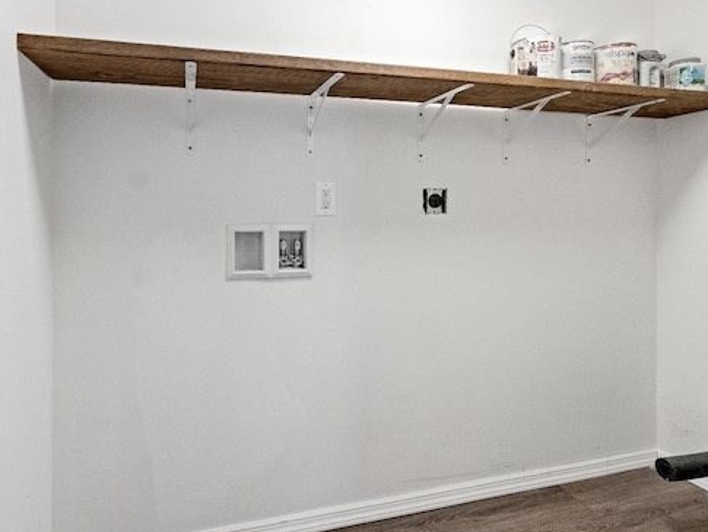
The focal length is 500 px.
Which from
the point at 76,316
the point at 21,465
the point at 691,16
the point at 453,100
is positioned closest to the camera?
the point at 21,465

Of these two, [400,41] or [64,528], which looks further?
[400,41]

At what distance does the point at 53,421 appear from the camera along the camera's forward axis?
1.59 metres

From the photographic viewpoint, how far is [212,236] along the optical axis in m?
1.75

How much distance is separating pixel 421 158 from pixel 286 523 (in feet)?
4.90

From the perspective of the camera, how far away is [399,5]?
1987mm

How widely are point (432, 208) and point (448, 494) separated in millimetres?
1181

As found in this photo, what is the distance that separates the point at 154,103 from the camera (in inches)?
65.5

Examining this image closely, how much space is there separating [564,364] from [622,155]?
1.01 m

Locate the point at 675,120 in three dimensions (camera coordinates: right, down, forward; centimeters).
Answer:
(147, -67, 244)

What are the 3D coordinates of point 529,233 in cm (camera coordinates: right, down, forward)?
(75, -14, 226)

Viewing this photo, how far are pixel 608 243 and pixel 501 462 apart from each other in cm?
110

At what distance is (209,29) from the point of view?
172 cm

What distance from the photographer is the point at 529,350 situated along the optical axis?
2.28 m

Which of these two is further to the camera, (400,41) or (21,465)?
(400,41)

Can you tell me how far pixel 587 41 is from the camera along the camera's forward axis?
207cm

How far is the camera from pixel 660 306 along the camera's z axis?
2.54 m

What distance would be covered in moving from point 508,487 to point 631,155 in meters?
1.61

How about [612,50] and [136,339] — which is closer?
[136,339]

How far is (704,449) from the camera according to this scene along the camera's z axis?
7.79ft

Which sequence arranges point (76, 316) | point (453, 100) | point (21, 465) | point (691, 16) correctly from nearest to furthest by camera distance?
1. point (21, 465)
2. point (76, 316)
3. point (453, 100)
4. point (691, 16)

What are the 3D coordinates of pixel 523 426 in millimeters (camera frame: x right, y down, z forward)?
(731, 696, 2284)

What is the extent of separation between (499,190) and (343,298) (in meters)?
0.83
